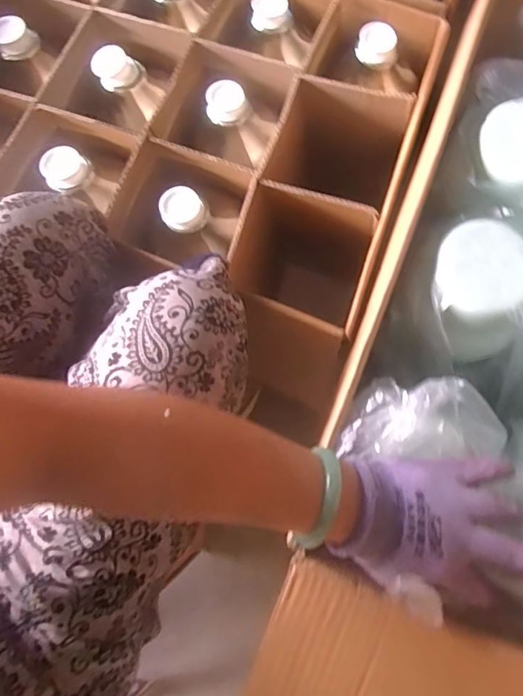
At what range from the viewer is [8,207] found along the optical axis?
0.472 m

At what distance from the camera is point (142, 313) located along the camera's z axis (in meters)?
0.432

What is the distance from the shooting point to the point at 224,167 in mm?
553

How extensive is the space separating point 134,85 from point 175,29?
8.9 centimetres

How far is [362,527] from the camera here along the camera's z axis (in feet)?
1.322

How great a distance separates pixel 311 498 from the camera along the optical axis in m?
0.379

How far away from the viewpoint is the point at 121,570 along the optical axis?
44.7 centimetres

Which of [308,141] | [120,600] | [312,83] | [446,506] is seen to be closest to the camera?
[446,506]

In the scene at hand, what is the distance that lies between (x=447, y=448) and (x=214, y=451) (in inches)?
8.32

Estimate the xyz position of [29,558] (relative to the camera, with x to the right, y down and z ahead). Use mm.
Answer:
(-159, 140, 443)

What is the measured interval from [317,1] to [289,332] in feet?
1.504

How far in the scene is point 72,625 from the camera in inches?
17.60

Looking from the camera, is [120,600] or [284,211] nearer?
[120,600]

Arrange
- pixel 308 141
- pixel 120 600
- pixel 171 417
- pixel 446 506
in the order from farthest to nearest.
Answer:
pixel 308 141
pixel 120 600
pixel 446 506
pixel 171 417

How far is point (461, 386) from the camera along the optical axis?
17.12 inches

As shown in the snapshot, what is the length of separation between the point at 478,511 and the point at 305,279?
1.731 feet

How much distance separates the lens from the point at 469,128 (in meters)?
0.519

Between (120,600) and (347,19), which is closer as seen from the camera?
(120,600)

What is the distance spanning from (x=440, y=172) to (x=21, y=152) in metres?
0.508

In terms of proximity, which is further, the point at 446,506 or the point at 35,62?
the point at 35,62

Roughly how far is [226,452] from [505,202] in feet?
1.171

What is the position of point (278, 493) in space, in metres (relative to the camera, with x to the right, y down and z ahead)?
(0.018, 0.090, 0.373)

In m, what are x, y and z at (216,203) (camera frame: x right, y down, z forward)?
(-0.049, -0.183, 0.601)
